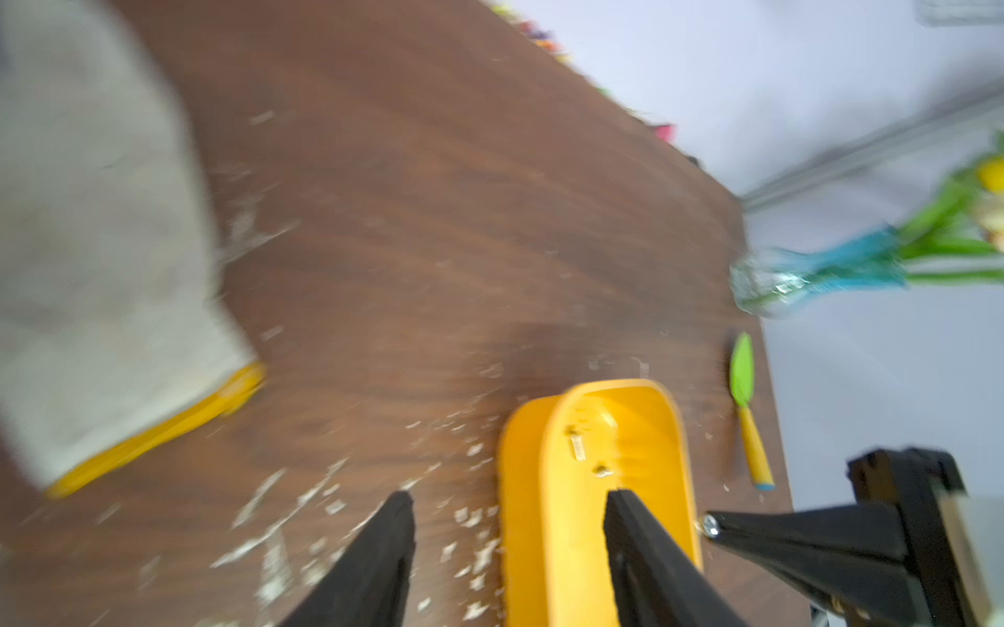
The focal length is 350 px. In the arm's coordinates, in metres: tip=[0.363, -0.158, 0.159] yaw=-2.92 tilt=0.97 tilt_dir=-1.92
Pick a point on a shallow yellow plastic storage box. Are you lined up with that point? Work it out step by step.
Shallow yellow plastic storage box: pixel (594, 440)
Where the gripper would land if lowered vertically: (352, 465)
Gap right in the picture ≈ 0.215 m
Gap up in the picture ≈ 0.007 m
Picture right, in the arm's axes = (cos(yaw), sin(yaw)) = (cos(-2.92), sin(-2.92)) = (-0.976, -0.220)
Picture up, in the arm's axes = (-sin(yaw), cos(yaw)) = (0.220, -0.976)
Move = gap right × picture right + gap up × picture up = 0.215 × (-0.976, -0.220) + 0.007 × (0.220, -0.976) = (-0.208, -0.054) m
Goal = tip + move = (0.363, -0.158) + (-0.208, -0.054) = (0.155, -0.212) m
Distance to move = √((-0.208)² + (-0.054)²) = 0.215 m
Lined up (within 0.02 m)? 0.215 ≥ 0.02, so no
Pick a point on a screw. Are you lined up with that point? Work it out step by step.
Screw: pixel (709, 525)
Where the gripper would land if lowered vertically: (352, 465)
Gap right in the picture ≈ 0.145 m
Gap up in the picture ≈ -0.028 m
Picture right, in the arm's axes = (cos(yaw), sin(yaw)) = (cos(-2.92), sin(-2.92)) = (-0.976, -0.220)
Picture up, in the arm's axes = (-sin(yaw), cos(yaw)) = (0.220, -0.976)
Move = gap right × picture right + gap up × picture up = 0.145 × (-0.976, -0.220) + (-0.028) × (0.220, -0.976) = (-0.148, -0.005) m
Goal = tip + move = (0.363, -0.158) + (-0.148, -0.005) = (0.215, -0.163) m
Distance to move = √((-0.148)² + (-0.005)²) = 0.148 m
Lined up (within 0.02 m)? 0.148 ≥ 0.02, so no
